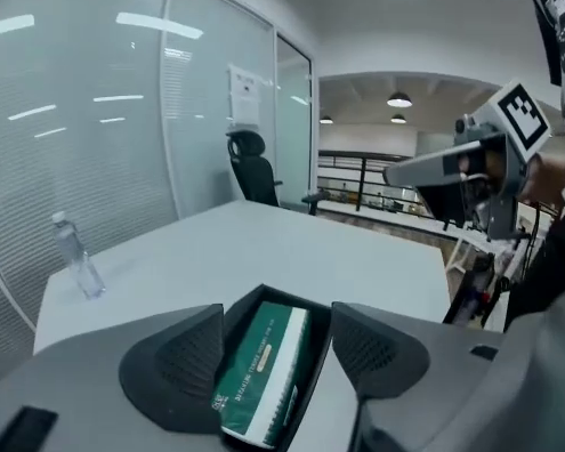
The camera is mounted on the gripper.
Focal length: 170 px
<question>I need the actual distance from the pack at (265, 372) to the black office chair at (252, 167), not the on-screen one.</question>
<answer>94.4 centimeters</answer>
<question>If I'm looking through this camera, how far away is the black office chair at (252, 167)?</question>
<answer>93.9 centimeters</answer>
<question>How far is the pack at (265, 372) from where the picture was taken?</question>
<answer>14.5 centimeters</answer>
